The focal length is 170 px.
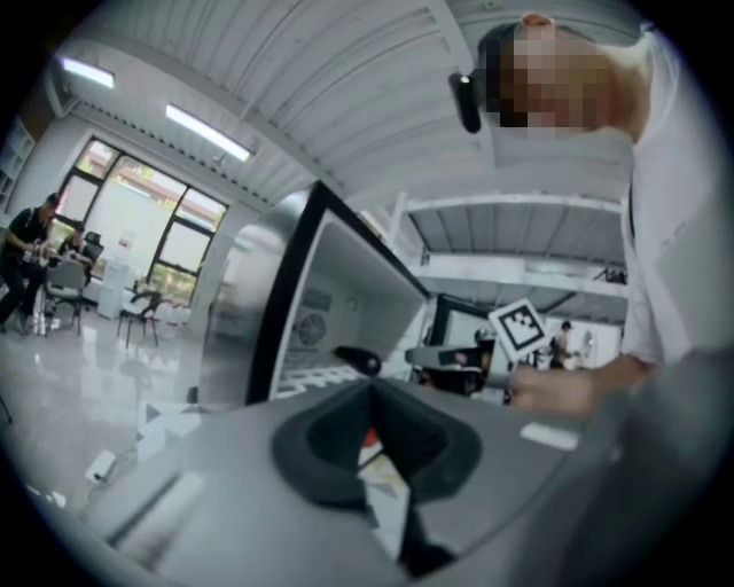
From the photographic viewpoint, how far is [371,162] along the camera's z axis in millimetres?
1759

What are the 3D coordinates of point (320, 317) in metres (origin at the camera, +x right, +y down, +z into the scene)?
(-0.124, 0.059, 0.430)

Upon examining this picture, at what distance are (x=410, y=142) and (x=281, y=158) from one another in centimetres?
169.7

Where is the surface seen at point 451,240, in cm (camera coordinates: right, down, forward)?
(62.4, -41.1, 121.4)

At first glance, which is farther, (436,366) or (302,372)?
(302,372)

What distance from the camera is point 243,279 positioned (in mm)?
195

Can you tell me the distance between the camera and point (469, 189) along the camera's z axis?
1.464m

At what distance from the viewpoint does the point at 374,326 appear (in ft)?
1.698

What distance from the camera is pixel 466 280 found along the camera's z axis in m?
0.709

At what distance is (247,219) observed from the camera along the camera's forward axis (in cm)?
278.6

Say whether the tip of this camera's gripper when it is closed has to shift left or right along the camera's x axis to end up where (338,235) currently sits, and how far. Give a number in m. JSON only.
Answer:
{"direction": "left", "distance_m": 0.045}

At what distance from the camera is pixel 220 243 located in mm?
2466

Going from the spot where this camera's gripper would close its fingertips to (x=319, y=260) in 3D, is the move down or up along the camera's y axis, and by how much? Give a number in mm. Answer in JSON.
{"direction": "up", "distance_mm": 117}

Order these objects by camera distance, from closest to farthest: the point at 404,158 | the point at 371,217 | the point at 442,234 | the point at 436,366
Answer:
the point at 436,366, the point at 442,234, the point at 404,158, the point at 371,217

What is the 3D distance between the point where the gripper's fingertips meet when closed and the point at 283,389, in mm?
122

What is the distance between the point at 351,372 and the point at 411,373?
0.208 m

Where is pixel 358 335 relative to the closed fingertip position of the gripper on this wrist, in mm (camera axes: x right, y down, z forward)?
(-42, 78, 429)

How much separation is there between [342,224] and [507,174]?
6.223 ft

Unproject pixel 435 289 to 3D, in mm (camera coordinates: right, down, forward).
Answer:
(410, -29, 1035)

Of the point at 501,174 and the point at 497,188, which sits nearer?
the point at 501,174

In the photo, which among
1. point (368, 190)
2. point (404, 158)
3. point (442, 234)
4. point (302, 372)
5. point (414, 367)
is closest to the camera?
point (302, 372)

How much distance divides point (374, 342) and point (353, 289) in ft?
0.555

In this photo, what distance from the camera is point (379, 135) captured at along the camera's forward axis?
138.9 cm

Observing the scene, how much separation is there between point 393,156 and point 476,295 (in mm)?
1717

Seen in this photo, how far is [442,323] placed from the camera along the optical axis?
1.407ft

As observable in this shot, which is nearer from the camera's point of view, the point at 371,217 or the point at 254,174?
the point at 254,174

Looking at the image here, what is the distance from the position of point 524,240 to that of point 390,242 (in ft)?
2.963
